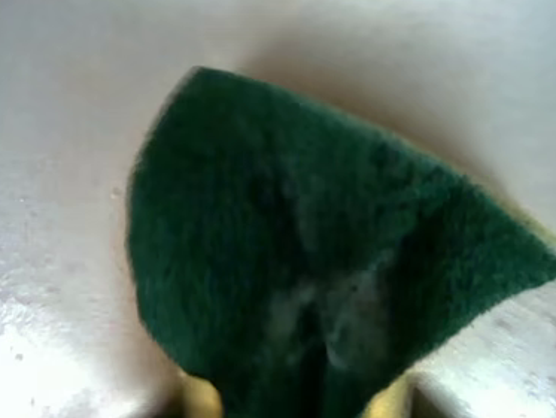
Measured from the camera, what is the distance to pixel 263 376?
85 mm

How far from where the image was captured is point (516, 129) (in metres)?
0.10

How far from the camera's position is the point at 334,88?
3.99 inches

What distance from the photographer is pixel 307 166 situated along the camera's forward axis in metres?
0.08

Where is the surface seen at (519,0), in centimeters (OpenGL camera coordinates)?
(4.9, 4.2, -9.7)

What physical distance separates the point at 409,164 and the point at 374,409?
4.3 cm

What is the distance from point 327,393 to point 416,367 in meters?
0.03

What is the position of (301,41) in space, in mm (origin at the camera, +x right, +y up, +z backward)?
(5, 35, -101)

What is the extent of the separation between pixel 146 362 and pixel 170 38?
7.1cm

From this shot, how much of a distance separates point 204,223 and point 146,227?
0.037 feet

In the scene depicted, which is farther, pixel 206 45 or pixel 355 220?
pixel 206 45

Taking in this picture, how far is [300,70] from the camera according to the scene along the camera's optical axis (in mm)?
102

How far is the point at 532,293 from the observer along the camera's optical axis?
0.10 metres

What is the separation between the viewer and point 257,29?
0.10 meters

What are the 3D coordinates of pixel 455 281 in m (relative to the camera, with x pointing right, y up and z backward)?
(0.028, -0.011, -0.075)

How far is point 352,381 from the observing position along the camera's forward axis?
82 mm

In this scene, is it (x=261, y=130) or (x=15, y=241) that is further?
(x=15, y=241)

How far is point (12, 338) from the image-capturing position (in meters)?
0.11

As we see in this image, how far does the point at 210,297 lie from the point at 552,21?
8.7 cm

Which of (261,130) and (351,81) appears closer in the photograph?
(261,130)
